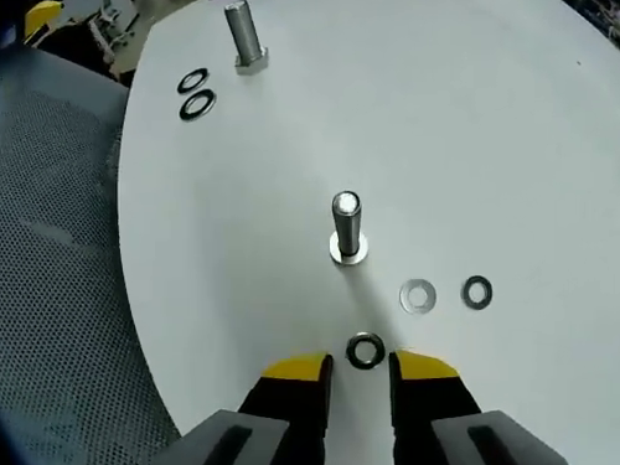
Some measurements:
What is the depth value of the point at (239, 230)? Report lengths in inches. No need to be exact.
Maybe 6 in.
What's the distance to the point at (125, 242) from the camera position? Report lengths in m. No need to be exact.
0.17 m, roughly.
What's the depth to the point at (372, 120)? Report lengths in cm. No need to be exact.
It's about 17 cm away.
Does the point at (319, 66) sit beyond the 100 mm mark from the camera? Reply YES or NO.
YES.
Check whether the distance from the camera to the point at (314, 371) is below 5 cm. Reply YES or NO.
NO.
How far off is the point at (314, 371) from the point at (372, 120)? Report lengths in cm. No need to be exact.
It comes to 16 cm.
